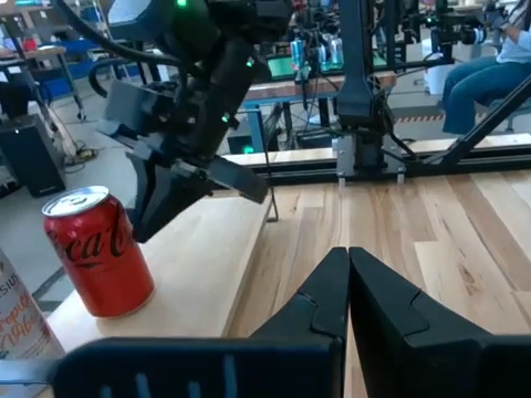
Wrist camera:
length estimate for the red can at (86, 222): 132 millimeters
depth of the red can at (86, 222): 313 millimeters
